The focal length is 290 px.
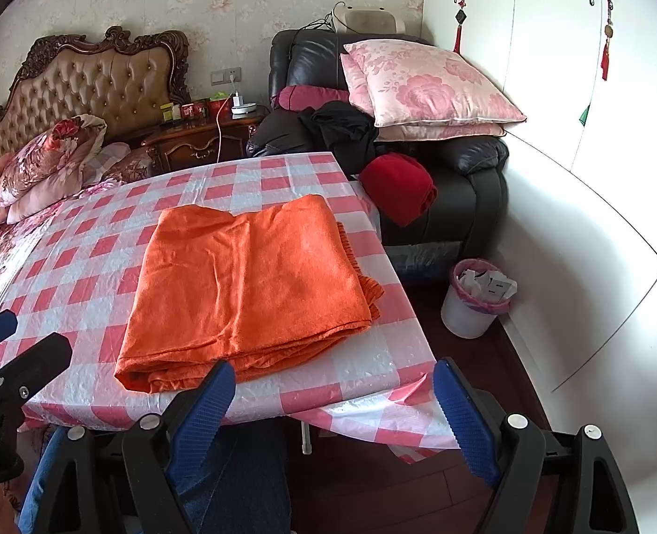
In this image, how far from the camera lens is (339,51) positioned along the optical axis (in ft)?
3.292

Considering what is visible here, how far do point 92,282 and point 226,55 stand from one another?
1.488 m

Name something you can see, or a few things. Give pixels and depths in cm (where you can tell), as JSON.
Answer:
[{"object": "red-and-white checked table", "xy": [77, 258]}, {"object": "white waste bin", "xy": [475, 300], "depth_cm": 82.7}, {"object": "black armchair", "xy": [451, 174], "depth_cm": 89.2}]

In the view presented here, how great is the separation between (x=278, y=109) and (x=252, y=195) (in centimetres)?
80.6

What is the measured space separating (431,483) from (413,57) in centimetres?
136.9

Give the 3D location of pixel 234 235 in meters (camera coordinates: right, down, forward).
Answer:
(-0.123, -0.043, 0.364)

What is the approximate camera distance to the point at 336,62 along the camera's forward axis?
1.031 metres

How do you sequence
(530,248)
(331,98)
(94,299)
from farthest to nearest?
(331,98), (530,248), (94,299)

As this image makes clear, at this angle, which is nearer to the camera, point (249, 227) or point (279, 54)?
point (249, 227)

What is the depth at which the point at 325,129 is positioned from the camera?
2.794 feet

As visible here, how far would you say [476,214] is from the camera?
0.889 meters

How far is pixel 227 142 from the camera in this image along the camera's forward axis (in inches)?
45.50

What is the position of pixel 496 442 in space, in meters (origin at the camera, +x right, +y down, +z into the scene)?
(0.046, 0.047, 0.059)

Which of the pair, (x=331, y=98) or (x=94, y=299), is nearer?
(x=94, y=299)

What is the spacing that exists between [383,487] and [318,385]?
659 millimetres

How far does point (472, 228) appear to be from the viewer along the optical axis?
0.923m

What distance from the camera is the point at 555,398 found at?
66.9 cm

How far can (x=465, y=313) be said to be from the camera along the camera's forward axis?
0.899 metres
